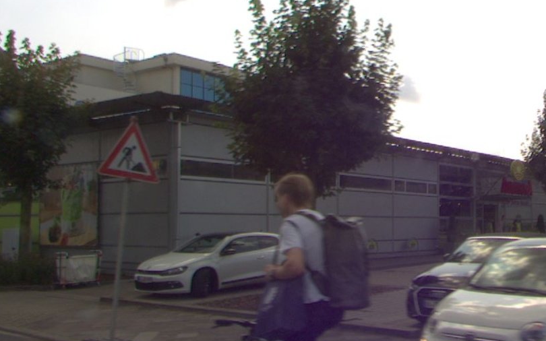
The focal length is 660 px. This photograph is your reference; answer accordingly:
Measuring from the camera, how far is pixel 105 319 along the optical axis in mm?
12321

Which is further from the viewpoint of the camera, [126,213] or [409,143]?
[409,143]

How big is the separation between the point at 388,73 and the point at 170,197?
924cm

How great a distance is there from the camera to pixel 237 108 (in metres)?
14.5

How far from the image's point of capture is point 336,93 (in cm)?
1378

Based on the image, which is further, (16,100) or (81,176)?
(81,176)

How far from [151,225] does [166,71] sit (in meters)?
41.3

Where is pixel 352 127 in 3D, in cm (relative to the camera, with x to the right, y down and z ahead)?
(160, -83, 1328)

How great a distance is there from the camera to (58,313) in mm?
13242

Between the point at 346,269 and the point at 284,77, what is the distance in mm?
11307

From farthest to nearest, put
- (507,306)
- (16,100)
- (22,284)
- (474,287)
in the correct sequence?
(16,100)
(22,284)
(474,287)
(507,306)

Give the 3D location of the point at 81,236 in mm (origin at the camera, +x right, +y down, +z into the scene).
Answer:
(-6324, 2206, 24587)

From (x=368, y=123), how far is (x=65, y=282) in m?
9.05

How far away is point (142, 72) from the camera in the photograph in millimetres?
63949

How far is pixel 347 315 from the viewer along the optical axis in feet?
12.2

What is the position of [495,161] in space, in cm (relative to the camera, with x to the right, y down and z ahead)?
(1206, -54, 3466)

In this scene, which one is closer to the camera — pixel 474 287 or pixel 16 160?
pixel 474 287

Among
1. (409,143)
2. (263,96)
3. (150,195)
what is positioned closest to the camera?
(263,96)

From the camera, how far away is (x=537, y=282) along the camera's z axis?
751 cm

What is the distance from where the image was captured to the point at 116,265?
23.1 metres

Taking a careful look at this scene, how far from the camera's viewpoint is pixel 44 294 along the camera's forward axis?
54.4ft

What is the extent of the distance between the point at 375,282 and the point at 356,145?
998cm

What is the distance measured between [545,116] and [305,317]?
25456 mm
